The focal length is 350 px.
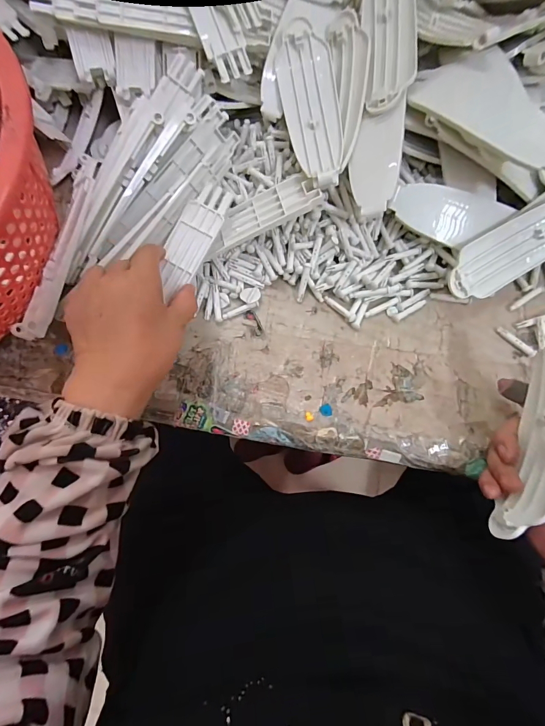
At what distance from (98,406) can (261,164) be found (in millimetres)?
285

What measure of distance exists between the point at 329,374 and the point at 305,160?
0.200m

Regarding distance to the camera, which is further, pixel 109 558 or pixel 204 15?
pixel 204 15

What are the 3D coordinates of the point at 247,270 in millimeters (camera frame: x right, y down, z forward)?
(-26, -95, 358)

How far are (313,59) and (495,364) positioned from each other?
0.339m

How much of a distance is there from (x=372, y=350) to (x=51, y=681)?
0.332m

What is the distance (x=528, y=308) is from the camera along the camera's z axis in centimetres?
35.0

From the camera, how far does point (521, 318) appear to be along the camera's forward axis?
344mm

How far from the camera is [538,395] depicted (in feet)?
0.903

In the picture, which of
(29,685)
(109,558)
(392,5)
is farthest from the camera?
(392,5)

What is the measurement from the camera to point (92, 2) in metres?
0.331

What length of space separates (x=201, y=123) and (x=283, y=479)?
0.835 m

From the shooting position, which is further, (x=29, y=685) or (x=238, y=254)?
(x=238, y=254)

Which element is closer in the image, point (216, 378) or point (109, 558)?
point (109, 558)

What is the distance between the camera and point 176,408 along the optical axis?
0.335 metres

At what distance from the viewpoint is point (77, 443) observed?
0.720 feet

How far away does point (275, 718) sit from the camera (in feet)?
0.549

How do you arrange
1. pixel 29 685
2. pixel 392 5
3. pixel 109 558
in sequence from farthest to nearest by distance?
pixel 392 5, pixel 109 558, pixel 29 685

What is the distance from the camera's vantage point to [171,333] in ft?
0.887

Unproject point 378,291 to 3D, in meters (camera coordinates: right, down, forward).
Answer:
(0.103, -0.070, 0.339)

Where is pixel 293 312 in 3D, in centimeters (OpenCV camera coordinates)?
(2.1, -5.2, 35.6)

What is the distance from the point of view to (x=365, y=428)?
319 millimetres

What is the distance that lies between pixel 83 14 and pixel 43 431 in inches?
15.52
